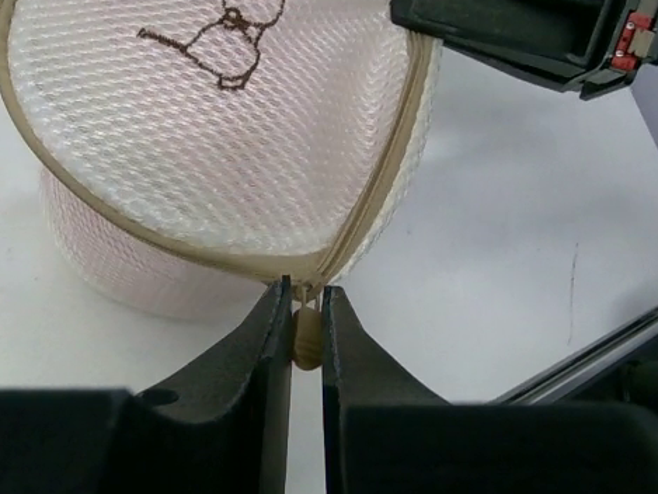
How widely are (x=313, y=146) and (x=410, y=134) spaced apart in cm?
3.4

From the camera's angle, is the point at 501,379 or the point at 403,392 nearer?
the point at 403,392

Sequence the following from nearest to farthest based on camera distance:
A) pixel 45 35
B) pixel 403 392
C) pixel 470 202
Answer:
pixel 403 392 → pixel 45 35 → pixel 470 202

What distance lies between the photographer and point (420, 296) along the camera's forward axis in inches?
15.79

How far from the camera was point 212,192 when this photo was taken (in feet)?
0.546

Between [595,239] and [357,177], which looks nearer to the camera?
[357,177]

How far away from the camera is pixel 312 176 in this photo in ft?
0.583

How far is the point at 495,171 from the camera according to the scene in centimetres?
47.9

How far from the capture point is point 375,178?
0.590ft

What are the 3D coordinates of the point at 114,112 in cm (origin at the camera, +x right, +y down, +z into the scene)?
(-6.5, -4.1, 16.5)

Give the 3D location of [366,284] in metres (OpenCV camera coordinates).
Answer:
(0.026, 0.025, 0.382)

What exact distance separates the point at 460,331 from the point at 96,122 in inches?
12.42

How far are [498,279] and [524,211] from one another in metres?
0.078

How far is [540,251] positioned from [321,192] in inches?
13.98

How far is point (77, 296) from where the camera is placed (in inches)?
11.54

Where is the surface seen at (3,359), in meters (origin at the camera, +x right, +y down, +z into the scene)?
(-0.159, 0.055, 0.270)

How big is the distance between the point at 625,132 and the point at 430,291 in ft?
1.182

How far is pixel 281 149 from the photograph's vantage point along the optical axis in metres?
0.178

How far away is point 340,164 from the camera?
183 mm

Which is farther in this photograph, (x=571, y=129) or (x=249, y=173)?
(x=571, y=129)

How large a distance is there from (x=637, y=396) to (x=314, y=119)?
1.301 ft

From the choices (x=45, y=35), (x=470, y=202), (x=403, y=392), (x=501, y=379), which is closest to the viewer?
(x=403, y=392)

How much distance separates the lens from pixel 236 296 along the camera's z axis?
0.307 metres
